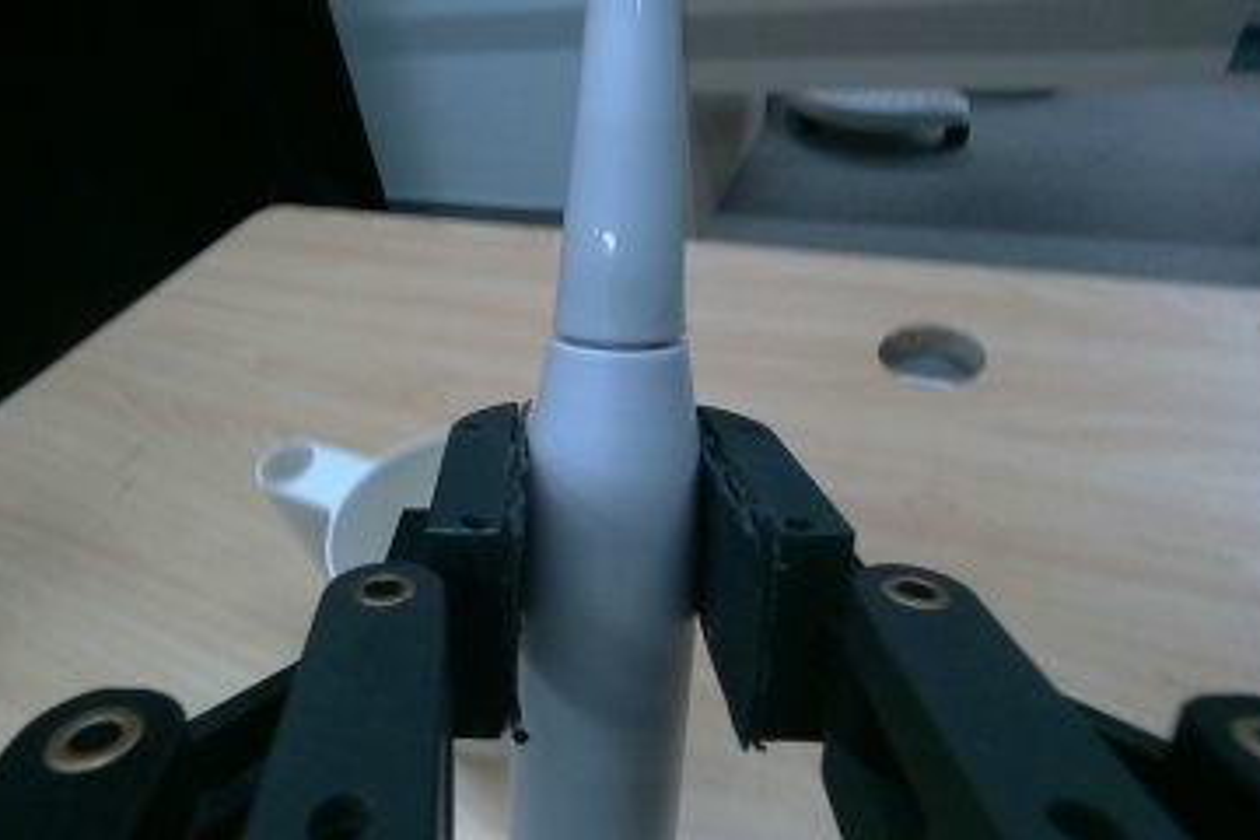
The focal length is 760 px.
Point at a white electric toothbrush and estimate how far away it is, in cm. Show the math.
Position in the image: (610, 428)
Edges: (533, 416), (694, 424)
Span in pixels = √((694 - 533)² + (424 - 416)²) = 161 px
True span ≈ 2.0 cm
Depth = focal length · true span / span in pixels = 760 · 2.0 / 161 = 9.4 cm
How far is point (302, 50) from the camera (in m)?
1.50
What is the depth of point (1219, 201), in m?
1.38
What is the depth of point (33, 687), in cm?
33.5
